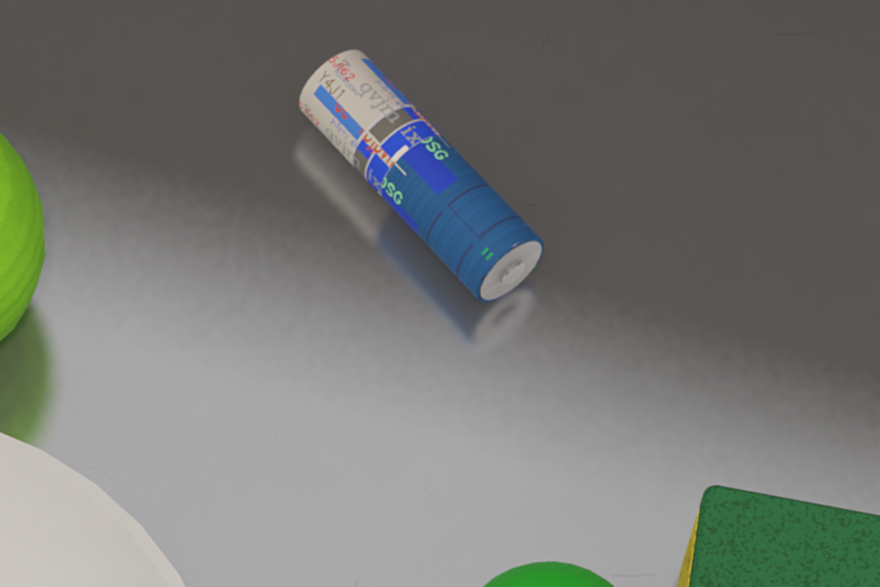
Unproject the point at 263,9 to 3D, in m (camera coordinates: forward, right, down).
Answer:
(0.764, -0.045, -0.073)

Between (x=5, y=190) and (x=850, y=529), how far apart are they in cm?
20.1

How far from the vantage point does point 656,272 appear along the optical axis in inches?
28.66

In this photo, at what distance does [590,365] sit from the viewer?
0.712 meters

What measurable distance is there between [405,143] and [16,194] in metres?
0.102

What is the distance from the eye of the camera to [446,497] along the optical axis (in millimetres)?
689

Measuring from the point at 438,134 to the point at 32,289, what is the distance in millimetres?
110

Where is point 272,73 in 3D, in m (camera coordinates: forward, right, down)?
(0.753, -0.042, -0.056)

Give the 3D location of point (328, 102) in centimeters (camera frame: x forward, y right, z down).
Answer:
(72.7, -2.7, -4.7)

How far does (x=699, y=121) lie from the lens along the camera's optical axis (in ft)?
2.475

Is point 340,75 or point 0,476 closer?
point 0,476

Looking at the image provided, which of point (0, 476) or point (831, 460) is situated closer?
point (0, 476)

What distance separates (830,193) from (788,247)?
2.0 centimetres

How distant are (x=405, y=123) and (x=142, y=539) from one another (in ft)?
0.453

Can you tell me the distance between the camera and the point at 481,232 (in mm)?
706

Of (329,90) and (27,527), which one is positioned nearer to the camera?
(27,527)

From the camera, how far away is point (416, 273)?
2.370ft

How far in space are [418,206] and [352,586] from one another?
0.097 meters

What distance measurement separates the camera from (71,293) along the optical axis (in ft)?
2.335

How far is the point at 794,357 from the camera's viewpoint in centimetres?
71.7

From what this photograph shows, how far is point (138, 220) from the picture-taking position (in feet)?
2.378
